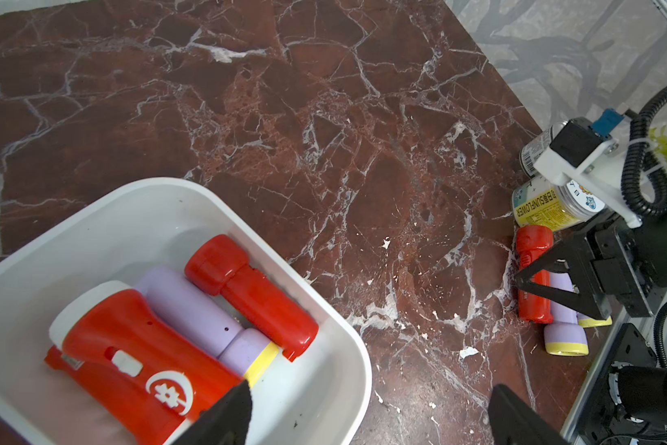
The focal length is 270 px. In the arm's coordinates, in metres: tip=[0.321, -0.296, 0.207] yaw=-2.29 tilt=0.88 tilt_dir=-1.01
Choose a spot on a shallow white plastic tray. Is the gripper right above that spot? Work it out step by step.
Shallow white plastic tray: at (340, 423)
Going straight down, the gripper lands at: (302, 369)
Error right in the image ≈ 0.027 m
Error up in the image ≈ -0.036 m
Image right, in the arm's axes = (cos(yaw), sin(yaw)) = (cos(-2.29), sin(-2.29)) = (-0.659, -0.752)
Image up, in the arm's axes = (-sin(yaw), cos(yaw)) = (0.752, -0.659)
Move = error right × image right + error up × image up = 0.027 × (-0.659, -0.752) + (-0.036) × (0.752, -0.659) = (-0.045, 0.003) m
Target = tip + move = (0.321, -0.296) + (-0.045, 0.003) = (0.276, -0.293) m
Length of the move = √((-0.045)² + 0.003²) = 0.045 m
Lined up (within 0.02 m)? 0.045 ≥ 0.02, so no
